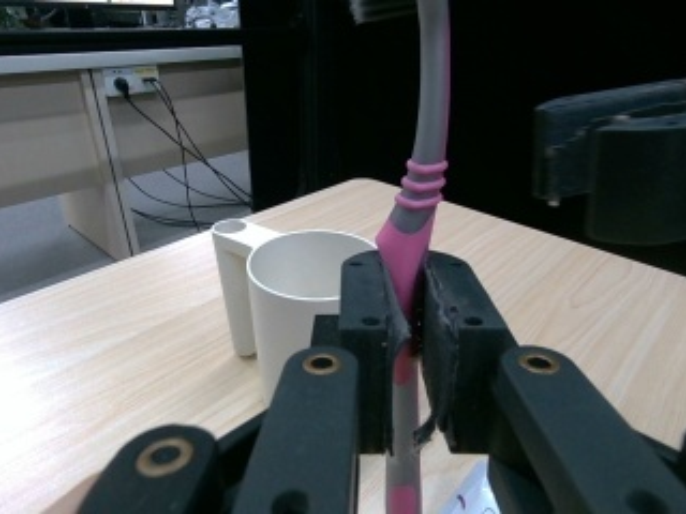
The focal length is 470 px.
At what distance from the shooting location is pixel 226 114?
1.680m

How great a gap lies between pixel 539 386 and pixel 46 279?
181.5 centimetres

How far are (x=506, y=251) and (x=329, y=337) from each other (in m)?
0.426

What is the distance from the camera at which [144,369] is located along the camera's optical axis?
1.043ft

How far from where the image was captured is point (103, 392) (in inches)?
11.75

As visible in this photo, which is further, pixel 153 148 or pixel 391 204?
pixel 153 148

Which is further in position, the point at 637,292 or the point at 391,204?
the point at 391,204

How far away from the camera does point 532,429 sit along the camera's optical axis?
0.166 feet

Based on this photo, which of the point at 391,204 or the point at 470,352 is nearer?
the point at 470,352

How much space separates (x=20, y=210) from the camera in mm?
2032

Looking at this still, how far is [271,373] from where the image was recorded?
0.261m

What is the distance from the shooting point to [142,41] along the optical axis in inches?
40.90

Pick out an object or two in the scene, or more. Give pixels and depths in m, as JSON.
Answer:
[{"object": "toothbrush", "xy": [414, 225], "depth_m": 0.086}]

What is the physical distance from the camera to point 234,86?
1.669m

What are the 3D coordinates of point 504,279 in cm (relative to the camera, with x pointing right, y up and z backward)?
(15.1, -2.1, -42.7)

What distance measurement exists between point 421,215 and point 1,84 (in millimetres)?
1476

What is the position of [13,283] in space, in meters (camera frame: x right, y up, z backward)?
(-1.065, -0.087, -1.550)

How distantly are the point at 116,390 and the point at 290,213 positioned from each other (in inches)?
11.85
